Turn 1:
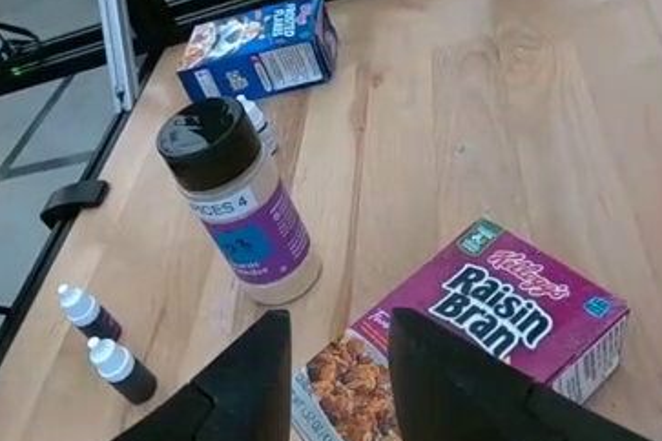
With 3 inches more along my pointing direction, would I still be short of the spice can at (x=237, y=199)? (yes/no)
yes
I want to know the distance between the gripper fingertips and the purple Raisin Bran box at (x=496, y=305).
5.5 inches away.
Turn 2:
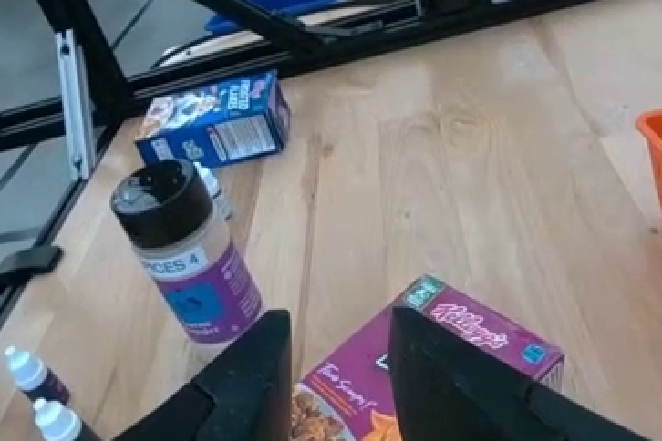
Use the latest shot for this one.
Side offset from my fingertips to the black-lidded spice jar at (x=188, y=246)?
It's 2.1 inches left.
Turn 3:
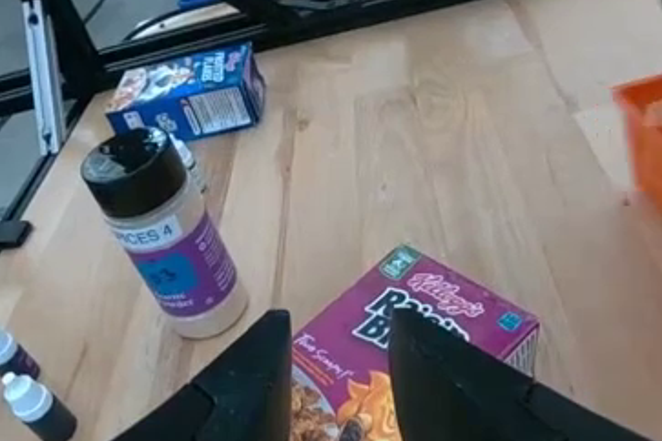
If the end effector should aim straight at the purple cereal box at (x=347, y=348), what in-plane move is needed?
That's 0.7 inches right and 2.9 inches down.
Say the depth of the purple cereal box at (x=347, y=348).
Roughly 9.3 inches from the viewpoint.
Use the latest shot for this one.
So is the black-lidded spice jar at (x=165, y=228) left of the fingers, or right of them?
Left for the black-lidded spice jar at (x=165, y=228).
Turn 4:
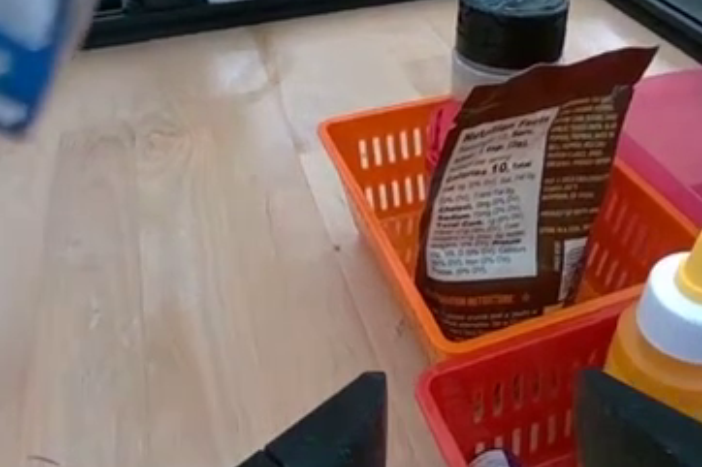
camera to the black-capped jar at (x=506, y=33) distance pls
9.4 inches, roughly.
